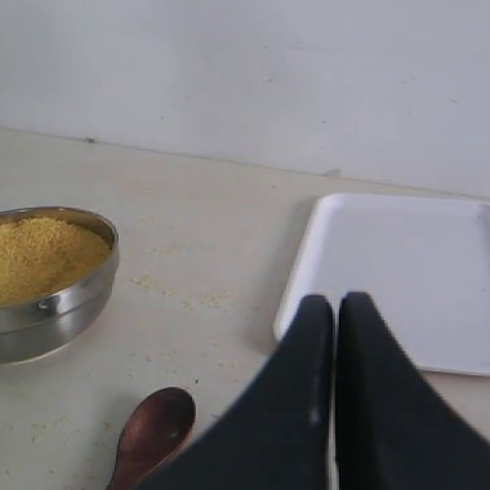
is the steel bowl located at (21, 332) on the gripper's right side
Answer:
no
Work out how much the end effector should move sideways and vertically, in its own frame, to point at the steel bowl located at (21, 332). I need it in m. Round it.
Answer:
left: 0.20 / down: 0.16
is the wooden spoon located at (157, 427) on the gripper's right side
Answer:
no
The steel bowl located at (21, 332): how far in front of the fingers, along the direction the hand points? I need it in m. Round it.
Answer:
0.24
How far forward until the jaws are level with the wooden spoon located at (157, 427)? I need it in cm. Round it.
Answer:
20
